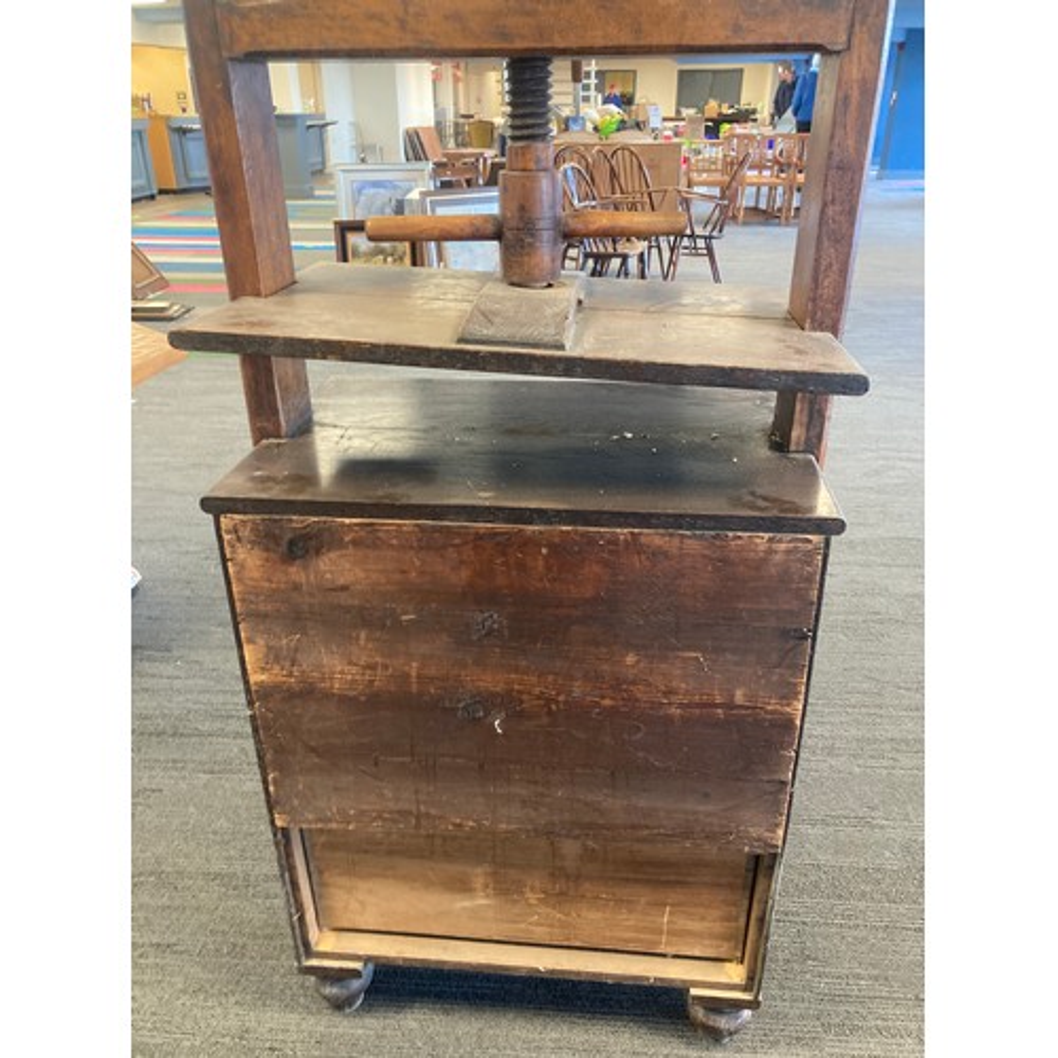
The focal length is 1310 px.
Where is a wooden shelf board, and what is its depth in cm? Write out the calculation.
Position in the image: (595, 352)
Edges: (170, 333), (862, 371)
Size in the image = sqrt((862 - 170)**2 + (371 - 333)**2) = 693 px
Physical size ~ 69.2 cm
Depth = focal length * physical size / size in the image = 1310 * 69.2 / 693 = 130.8 cm
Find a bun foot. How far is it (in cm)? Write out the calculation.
Position in the image: (716, 1018)
Edges: (688, 1008), (743, 1027)
Size in the image = sqrt((743 - 688)**2 + (1027 - 1008)**2) = 58 px
Physical size ~ 7.0 cm
Depth = focal length * physical size / size in the image = 1310 * 7.0 / 58 = 158.1 cm
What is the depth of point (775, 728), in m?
1.378
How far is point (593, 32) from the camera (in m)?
1.227
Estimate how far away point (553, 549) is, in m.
1.311
